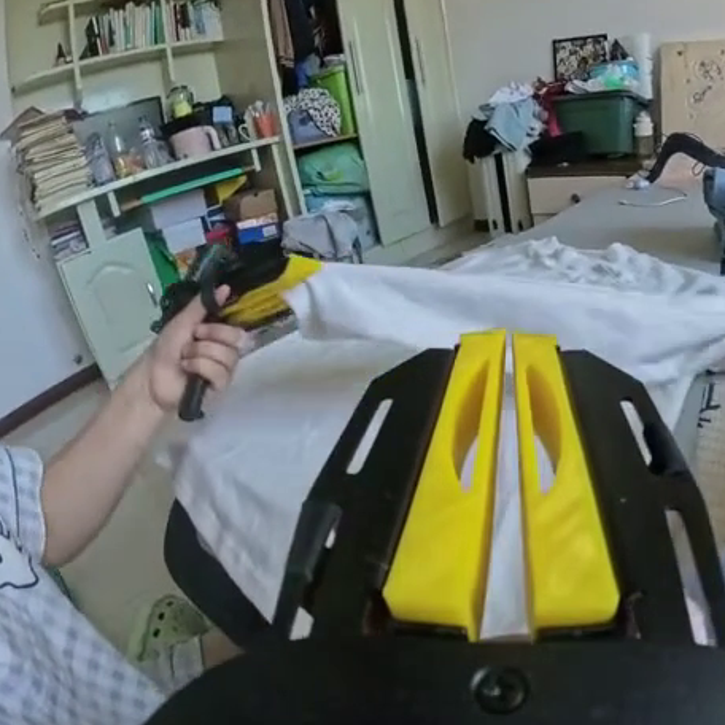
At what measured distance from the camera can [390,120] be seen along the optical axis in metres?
2.908

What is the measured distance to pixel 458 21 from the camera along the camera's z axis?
9.127 ft

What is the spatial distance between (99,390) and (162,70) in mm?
2057

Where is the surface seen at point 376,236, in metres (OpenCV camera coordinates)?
(0.075, -0.910, 3.198)

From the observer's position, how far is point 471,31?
9.020 feet

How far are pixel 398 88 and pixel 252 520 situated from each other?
322.4 cm

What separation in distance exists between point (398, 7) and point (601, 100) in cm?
170.7

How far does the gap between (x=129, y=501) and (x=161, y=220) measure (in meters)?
1.673

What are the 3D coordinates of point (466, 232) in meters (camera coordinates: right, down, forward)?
(0.830, -1.074, 3.528)

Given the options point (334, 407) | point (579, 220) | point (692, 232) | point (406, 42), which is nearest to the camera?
point (334, 407)

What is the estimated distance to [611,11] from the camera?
195.7 centimetres

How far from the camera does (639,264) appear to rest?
679 millimetres

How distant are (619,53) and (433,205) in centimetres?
175.2

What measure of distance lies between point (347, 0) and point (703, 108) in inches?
93.64

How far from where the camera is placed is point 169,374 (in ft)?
1.347

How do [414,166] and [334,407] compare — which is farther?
[414,166]

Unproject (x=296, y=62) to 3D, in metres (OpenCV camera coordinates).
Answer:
(-0.534, -1.871, 2.529)

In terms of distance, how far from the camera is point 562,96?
213.5 centimetres

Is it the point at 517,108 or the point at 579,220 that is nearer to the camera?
the point at 579,220

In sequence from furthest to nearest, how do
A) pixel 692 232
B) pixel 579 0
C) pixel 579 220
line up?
pixel 579 0
pixel 579 220
pixel 692 232

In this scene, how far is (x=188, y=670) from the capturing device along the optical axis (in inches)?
21.53

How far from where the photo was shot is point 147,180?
2.358 meters

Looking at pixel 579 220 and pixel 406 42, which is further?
pixel 406 42
